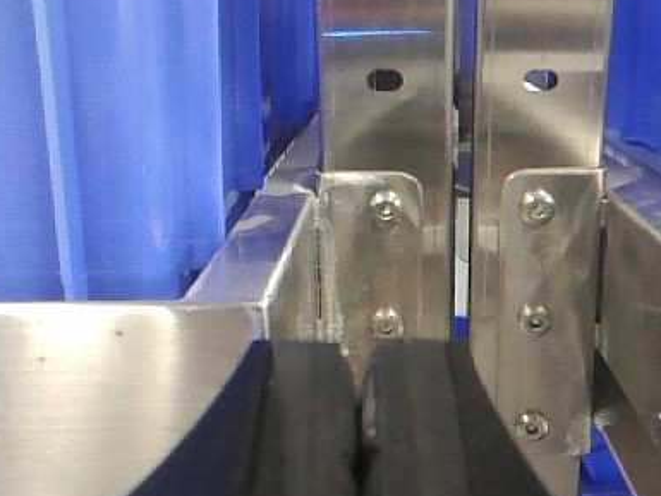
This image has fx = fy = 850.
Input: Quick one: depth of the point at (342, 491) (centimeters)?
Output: 8.6
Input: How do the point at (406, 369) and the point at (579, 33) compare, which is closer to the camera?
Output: point at (406, 369)
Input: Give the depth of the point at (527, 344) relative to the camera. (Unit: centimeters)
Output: 35.1
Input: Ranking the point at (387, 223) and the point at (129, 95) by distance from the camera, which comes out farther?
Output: point at (387, 223)
